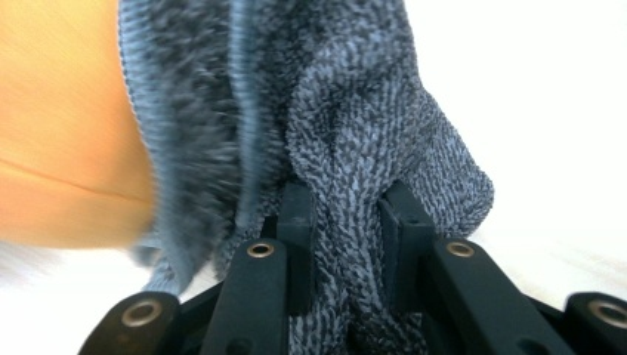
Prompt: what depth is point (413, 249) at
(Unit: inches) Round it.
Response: about 3 in

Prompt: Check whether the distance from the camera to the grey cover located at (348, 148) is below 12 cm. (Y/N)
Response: Y

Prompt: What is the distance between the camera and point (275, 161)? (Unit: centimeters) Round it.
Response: about 9 cm

